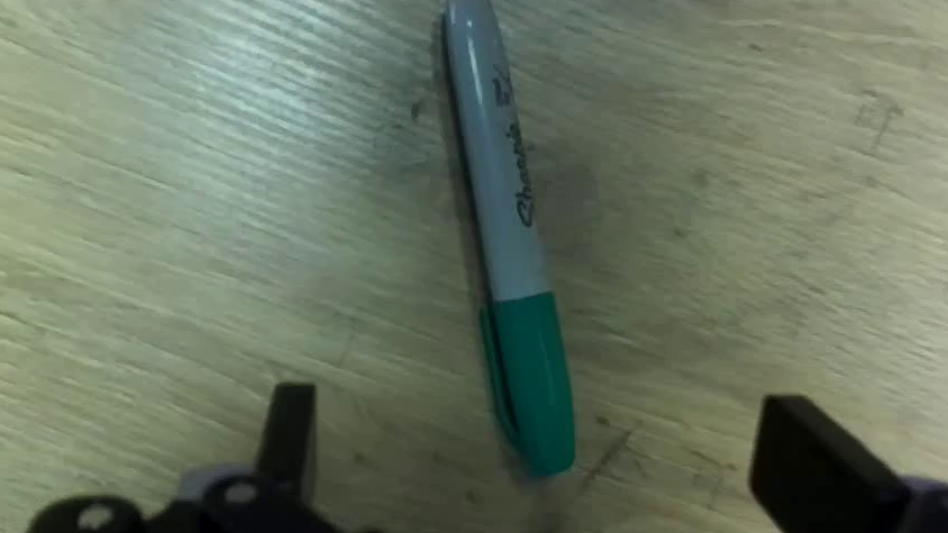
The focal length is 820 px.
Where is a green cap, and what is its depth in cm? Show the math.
Location: (534, 380)
Endpoints: (515, 299), (546, 476)
Size in pixels = sqrt((546 - 515)**2 + (476 - 299)**2) = 180 px
True size ~ 5.3 cm
Distance from the camera = focal length * true size / size in pixels = 820 * 5.3 / 180 = 24.1 cm
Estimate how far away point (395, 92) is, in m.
0.244
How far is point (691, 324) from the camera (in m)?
0.254
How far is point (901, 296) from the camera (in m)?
0.257
